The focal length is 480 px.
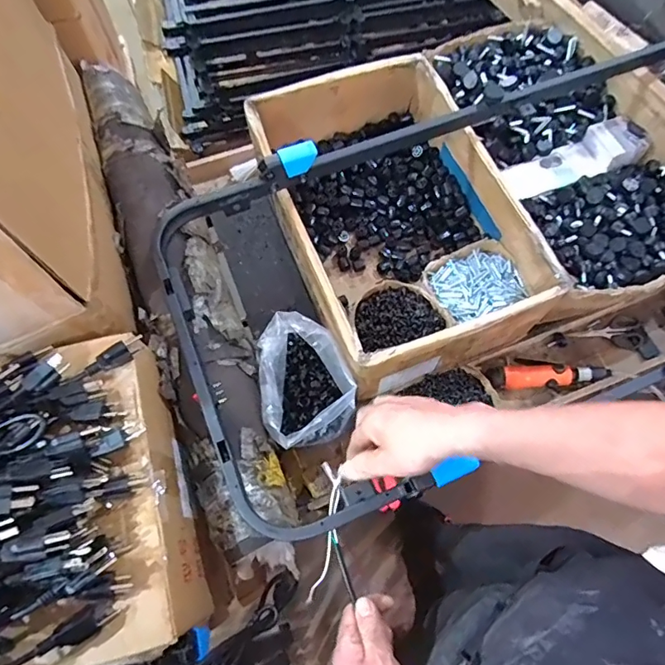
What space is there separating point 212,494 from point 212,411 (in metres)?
0.102

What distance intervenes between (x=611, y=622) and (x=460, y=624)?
0.675 ft

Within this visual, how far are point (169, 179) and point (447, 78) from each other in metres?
0.563

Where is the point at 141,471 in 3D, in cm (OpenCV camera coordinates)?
(-21.0, 15.3, 53.0)

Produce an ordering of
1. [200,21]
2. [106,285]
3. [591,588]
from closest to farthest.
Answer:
1. [591,588]
2. [106,285]
3. [200,21]

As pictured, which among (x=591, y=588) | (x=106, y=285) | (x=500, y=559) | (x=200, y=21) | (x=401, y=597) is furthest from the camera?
(x=200, y=21)

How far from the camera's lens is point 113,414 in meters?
0.533

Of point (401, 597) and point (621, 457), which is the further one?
point (401, 597)

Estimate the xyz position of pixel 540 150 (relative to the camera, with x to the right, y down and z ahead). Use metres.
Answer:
(0.390, -0.341, 0.907)

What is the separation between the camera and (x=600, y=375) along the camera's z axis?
82.3 centimetres

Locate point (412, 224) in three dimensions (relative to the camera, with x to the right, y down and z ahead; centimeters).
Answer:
(15.3, -20.5, 92.3)

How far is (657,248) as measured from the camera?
2.606 feet

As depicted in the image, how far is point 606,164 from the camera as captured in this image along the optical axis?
0.910 m

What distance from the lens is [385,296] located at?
0.804 meters

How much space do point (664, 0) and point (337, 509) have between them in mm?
1168

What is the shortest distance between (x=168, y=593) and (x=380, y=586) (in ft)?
3.156

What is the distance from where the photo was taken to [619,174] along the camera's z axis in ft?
2.917

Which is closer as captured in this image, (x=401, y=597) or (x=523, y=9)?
(x=523, y=9)

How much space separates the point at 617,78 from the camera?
89.4cm

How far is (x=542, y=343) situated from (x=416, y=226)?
0.319m

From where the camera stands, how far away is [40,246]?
492mm

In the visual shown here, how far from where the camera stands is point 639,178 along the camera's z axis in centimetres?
86.9

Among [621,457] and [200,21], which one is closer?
[621,457]
